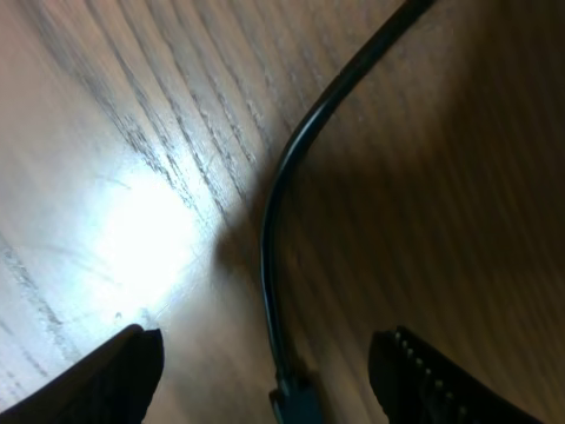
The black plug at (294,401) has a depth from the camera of 12.8 cm.
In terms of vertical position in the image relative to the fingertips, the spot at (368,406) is further down.
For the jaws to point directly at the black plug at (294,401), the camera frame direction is down.
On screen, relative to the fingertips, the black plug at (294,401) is lower.
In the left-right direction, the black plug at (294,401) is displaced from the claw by 1.0 cm right.
